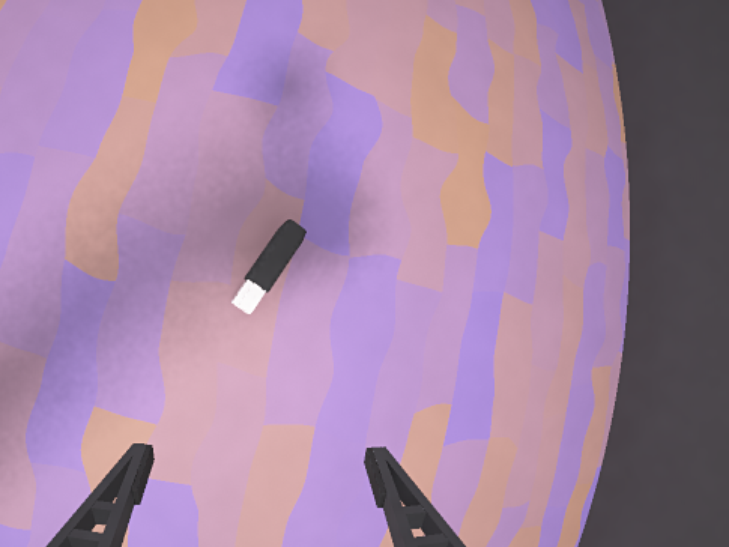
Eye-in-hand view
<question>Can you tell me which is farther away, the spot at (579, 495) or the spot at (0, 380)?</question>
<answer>spot at (579, 495)</answer>
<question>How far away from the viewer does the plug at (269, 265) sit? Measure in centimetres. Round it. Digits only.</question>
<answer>24</answer>
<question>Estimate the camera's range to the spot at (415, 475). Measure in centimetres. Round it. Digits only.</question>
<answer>29</answer>
